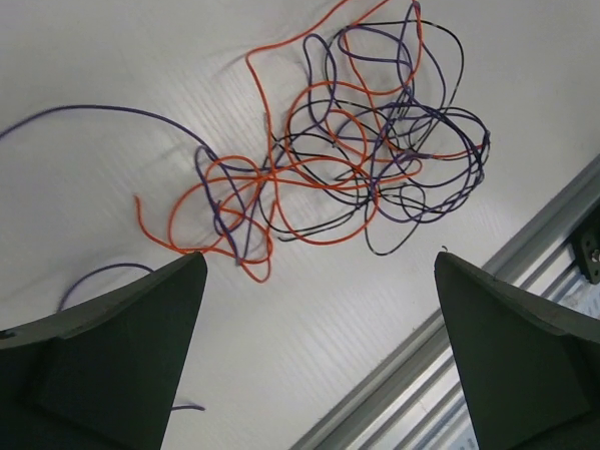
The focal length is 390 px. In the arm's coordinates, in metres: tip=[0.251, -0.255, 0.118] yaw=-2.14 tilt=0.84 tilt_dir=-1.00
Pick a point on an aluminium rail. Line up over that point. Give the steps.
Aluminium rail: pixel (561, 219)
Where the gripper would land: (235, 223)
Gap right in the picture ≈ 0.325 m
Gap up in the picture ≈ -0.019 m
Picture right, in the arm's axes = (cos(yaw), sin(yaw)) = (cos(-2.14), sin(-2.14)) = (-0.539, -0.842)
Picture up, in the arm's axes = (-sin(yaw), cos(yaw)) = (0.842, -0.539)
Move = gap right · picture right + gap up · picture up = 0.325 · (-0.539, -0.842) + (-0.019) · (0.842, -0.539) = (-0.191, -0.263) m
Goal = tip + move = (0.251, -0.255) + (-0.191, -0.263) = (0.060, -0.518) m
Length of the move = √((-0.191)² + (-0.263)²) = 0.325 m
Lined up before the move (within 0.02 m)? 0.325 ≥ 0.02, so no
